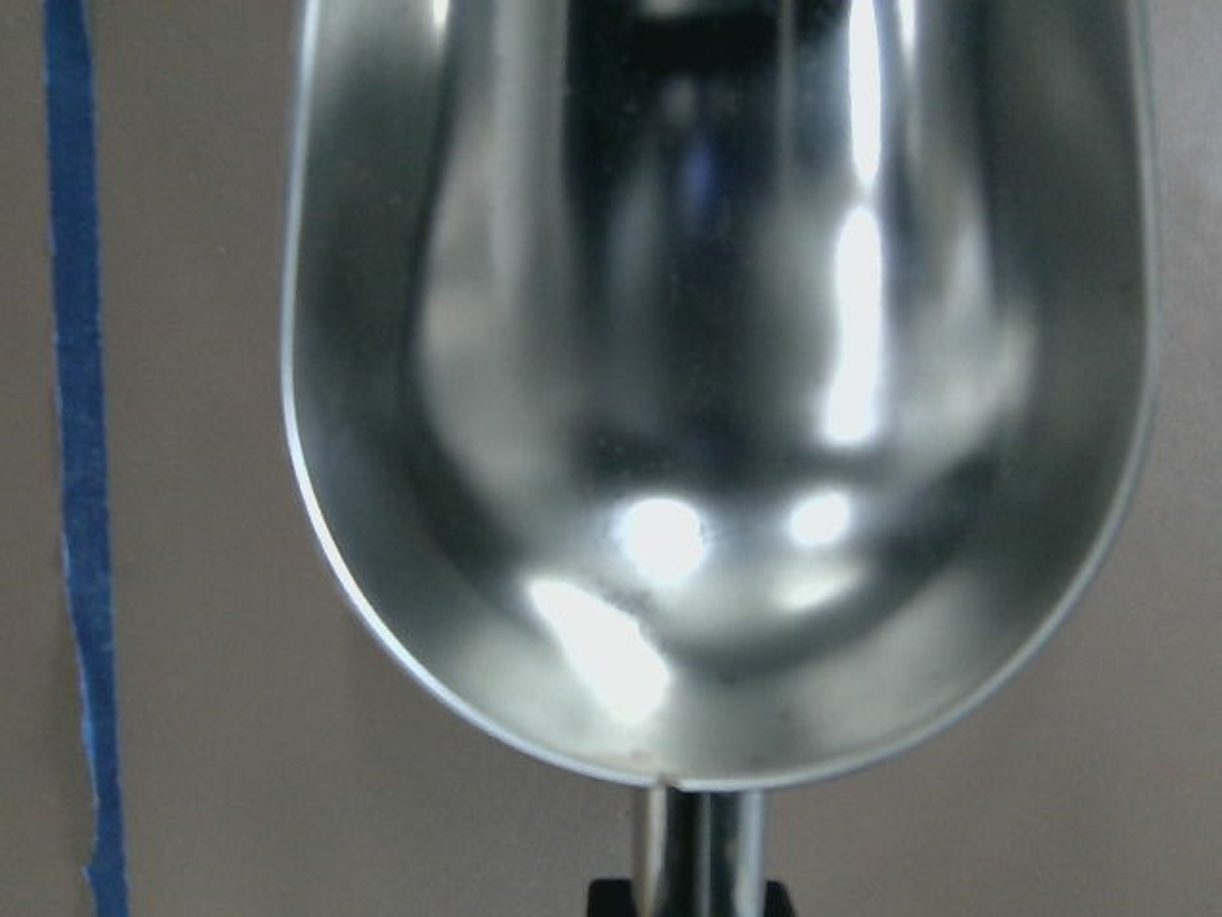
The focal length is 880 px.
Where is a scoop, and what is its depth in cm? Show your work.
Pixel: (718, 342)
Edges: (293, 458), (1137, 458)
Span in the image = 1137 - 293 = 844 px
Actual span: about 12.3 cm
Depth = focal length * actual span / span in the image = 880 * 12.3 / 844 = 12.8 cm
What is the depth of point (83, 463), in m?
0.19
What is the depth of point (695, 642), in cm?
12.0
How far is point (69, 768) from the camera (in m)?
0.20
